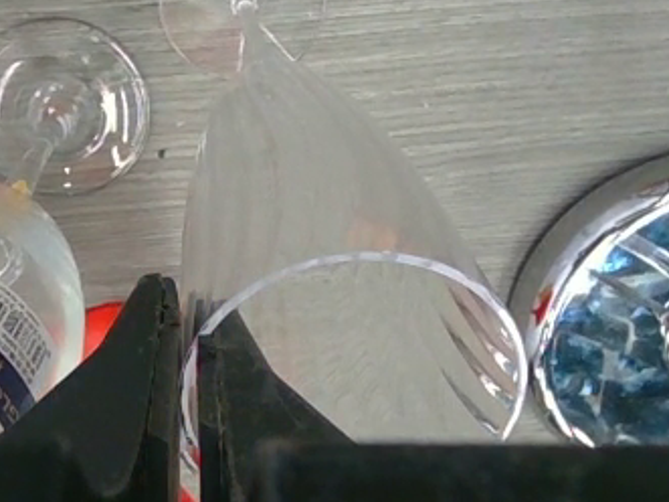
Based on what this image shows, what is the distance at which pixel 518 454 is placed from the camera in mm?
36

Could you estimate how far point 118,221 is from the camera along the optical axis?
339 mm

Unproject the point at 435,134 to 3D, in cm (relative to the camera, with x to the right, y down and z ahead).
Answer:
(3.8, -4.5, 34.2)

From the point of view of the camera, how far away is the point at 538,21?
32.8cm

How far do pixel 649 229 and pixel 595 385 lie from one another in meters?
0.071

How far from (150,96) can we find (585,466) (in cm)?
30.1

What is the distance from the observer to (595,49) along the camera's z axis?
336 mm

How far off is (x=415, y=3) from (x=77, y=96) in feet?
0.420

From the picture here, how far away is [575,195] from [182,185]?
0.156 metres

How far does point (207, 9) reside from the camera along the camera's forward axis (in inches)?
12.12

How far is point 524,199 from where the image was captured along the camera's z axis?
0.360 metres

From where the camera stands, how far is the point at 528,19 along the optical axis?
1.074ft

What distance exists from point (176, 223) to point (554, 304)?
0.500 ft

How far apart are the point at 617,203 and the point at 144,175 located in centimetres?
18.2

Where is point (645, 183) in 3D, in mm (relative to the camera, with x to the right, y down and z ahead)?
(117, -27, 352)

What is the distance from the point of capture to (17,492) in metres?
0.033

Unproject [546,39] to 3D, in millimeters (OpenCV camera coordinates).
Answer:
(77, -78, 331)

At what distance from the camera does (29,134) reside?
0.317 m
